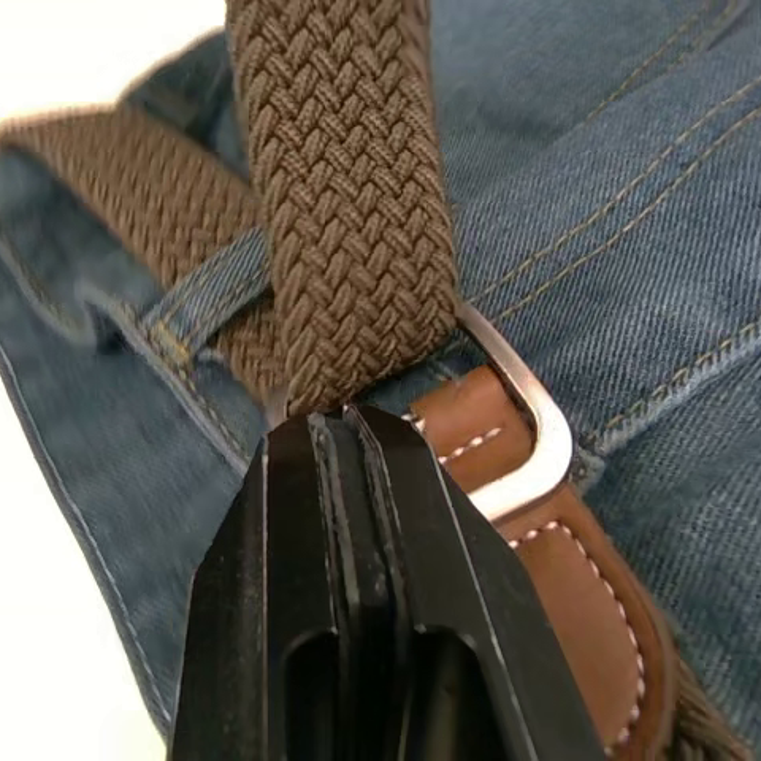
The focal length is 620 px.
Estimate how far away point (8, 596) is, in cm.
14.0
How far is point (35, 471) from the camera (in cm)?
15.7
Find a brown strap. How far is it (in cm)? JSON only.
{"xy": [333, 86], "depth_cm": 8.9}
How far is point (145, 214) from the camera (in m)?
0.143
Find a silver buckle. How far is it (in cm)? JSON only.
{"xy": [527, 484], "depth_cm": 8.3}
